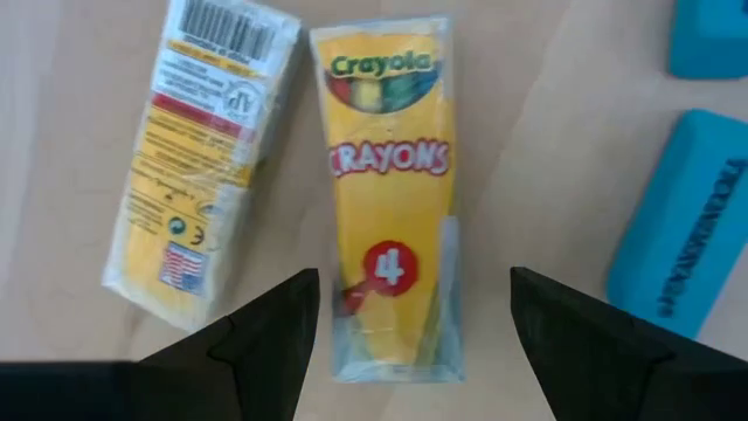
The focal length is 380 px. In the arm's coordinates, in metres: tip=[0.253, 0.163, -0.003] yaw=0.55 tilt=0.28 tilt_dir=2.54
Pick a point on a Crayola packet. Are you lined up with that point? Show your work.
Crayola packet: pixel (388, 199)
Spot straight below the gripper: (412, 280)
Gap right in the image ≈ -0.004 m
Gap up in the image ≈ 0.025 m
Image right, in the arm's axes = (cos(yaw), sin(yaw)) = (cos(0.55), sin(0.55)) = (0.853, 0.523)
Image up, in the arm's axes = (-sin(yaw), cos(yaw)) = (-0.523, 0.853)
Move = gap right × image right + gap up × image up = -0.004 × (0.853, 0.523) + 0.025 × (-0.523, 0.853) = (-0.016, 0.019) m
Target = tip + move = (0.253, 0.163) + (-0.016, 0.019) = (0.237, 0.182) m
Length of the move = √((-0.016)² + 0.019²) = 0.025 m
Lined up (within 0.02 m)? 0.025 ≥ 0.02, so no
